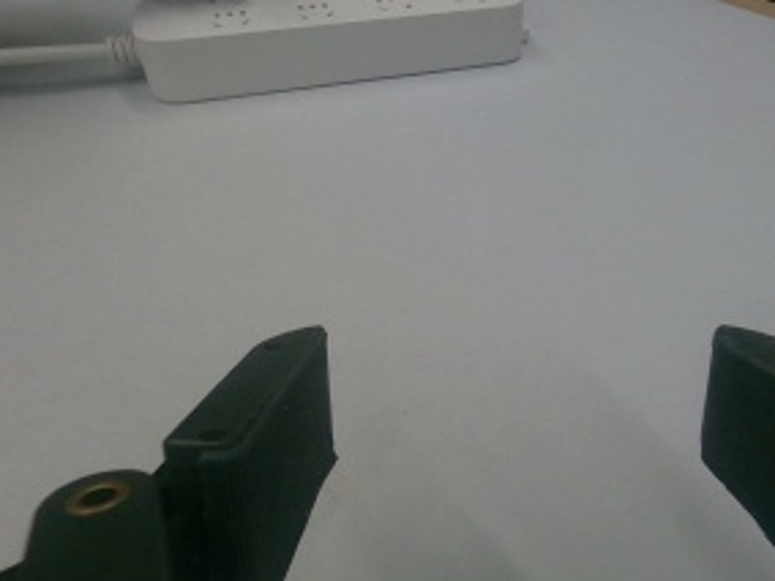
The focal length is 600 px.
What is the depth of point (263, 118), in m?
0.288
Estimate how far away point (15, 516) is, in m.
0.145
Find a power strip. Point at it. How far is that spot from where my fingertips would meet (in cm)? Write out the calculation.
Where the fingertips would meet: pixel (501, 361), depth ≈ 11.2 cm
Power strip: pixel (225, 47), depth ≈ 28.7 cm
Forward = object depth - fingertip depth = 28.7 - 11.2 = 17.5 cm
Right of the fingertips ≈ -12.0 cm
Down from the fingertips ≈ -14.2 cm
Total distance = √(forward² + right² + down²) = √(17.5² + (-12.0)² + (-14.2)²) = 25.5 cm
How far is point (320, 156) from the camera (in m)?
0.264
